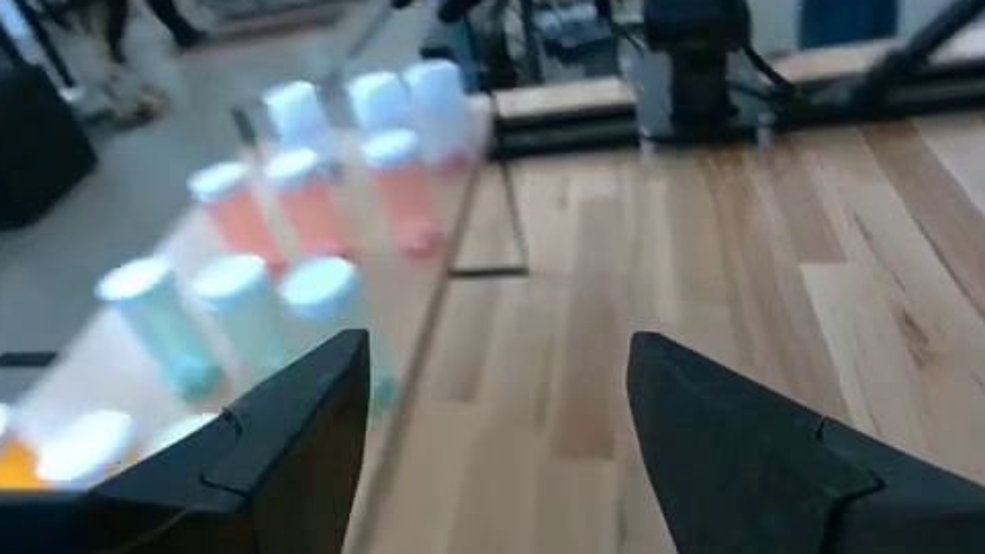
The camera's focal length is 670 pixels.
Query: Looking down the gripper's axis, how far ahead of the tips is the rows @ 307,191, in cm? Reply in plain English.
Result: The forward offset of the rows @ 307,191 from the gripper's fingertips along the tool axis is 22.6 cm.
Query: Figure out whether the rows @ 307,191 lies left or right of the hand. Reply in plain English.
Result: To center on the rows @ 307,191, the arm must translate left.
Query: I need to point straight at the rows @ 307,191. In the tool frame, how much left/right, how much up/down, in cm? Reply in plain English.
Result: Aligning the claw with the rows @ 307,191 in gripper coordinates takes 8.3 cm to the left and 3.1 cm down.
